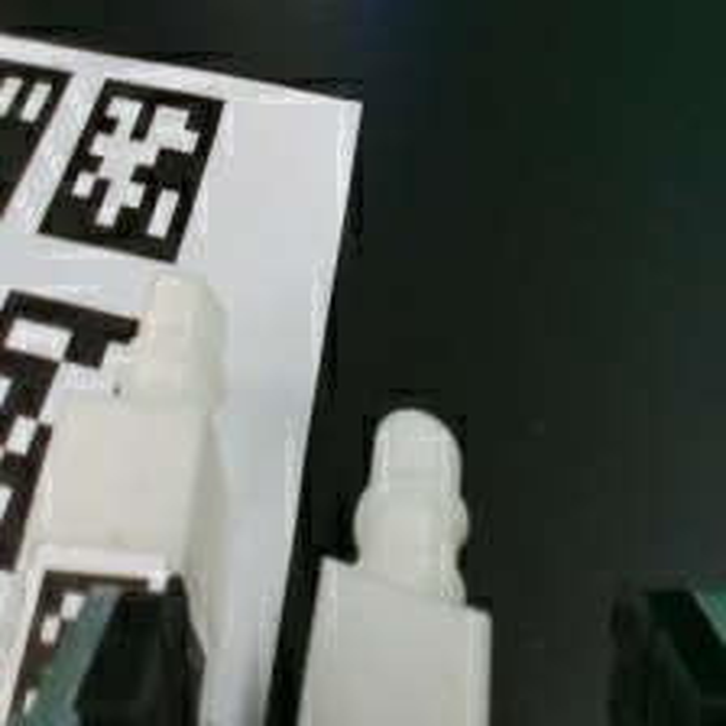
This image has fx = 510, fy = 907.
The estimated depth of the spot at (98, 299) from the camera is 15 cm.
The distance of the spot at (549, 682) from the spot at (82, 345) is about 13 cm.
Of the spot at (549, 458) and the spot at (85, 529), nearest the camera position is the spot at (85, 529).
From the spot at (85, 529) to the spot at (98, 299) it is 8 cm.
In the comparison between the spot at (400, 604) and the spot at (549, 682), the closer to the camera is the spot at (400, 604).
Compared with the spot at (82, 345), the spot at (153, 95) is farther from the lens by 4 cm.
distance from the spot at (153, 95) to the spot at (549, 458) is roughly 15 cm
